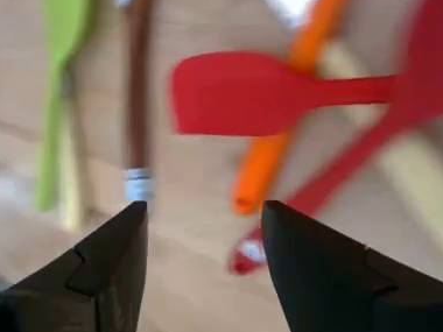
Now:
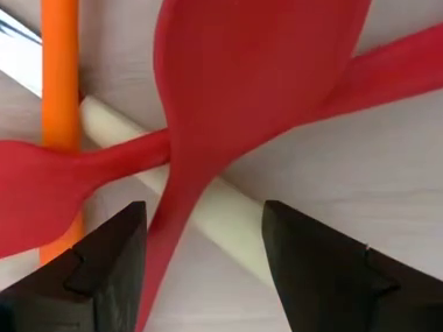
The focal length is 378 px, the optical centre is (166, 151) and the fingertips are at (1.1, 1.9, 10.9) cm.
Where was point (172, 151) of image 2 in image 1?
[390, 95]
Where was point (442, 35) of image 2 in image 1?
out of view
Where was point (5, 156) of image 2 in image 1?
[254, 66]
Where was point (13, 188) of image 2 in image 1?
[256, 89]
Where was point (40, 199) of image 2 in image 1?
[271, 103]
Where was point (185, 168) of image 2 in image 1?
[392, 112]
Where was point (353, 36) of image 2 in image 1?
out of view
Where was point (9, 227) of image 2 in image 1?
[239, 116]
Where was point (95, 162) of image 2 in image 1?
[321, 87]
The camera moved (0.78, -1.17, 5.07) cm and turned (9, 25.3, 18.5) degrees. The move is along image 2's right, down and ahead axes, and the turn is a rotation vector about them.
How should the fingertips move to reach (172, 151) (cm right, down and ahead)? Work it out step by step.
In image 1: (390, 95)
Lens distortion: small
With the camera's turn undone = (390, 95) rotated by (-9, -25.3, -18.5) degrees = (186, 124)
Disparity in y = 124 - 151 = -27 px
Pixels from centre = 124 - 151 = -27 px
Depth = (focal length * move down - pixels from centre * move ahead) / disparity = (378 * (-1.17) - (-27) * 5.07) / (-27) = (-442.26 - (-136.89)) / (-27) = -305.37 / (-27) = 11.3 cm
Right of the camera = (x - centre x) * depth / focal length = (172 - 166) * 11.3 / 378 = 0.2 cm
Down from the camera = (y - centre y) * depth / focal length = (151 - 151) * 11.3 / 378 = 0.0 cm
From the fingertips = (right, down, depth) - fingertips = (0.2, 0.0, 11.3) - (1.1, 1.9, 10.9) = (-0.9, -1.9, 0.4) cm
Between the fingers? maybe
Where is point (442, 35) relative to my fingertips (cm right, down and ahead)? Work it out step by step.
In image 1: out of view, so can't triangulate
Depth ~ 9.9 cm
Right of the camera = (x - centre x) * depth / focal length = (442 - 166) * 9.9 / 378 = 7.2 cm
Down from the camera = (y - centre y) * depth / focal length = (35 - 151) * 9.9 / 378 = -3.0 cm
From the fingertips = (right, down, depth) - fingertips = (7.2, -3.0, 9.9) - (1.1, 1.9, 10.9) = (6.1, -4.9, -1.0) cm
Between the fingers? no
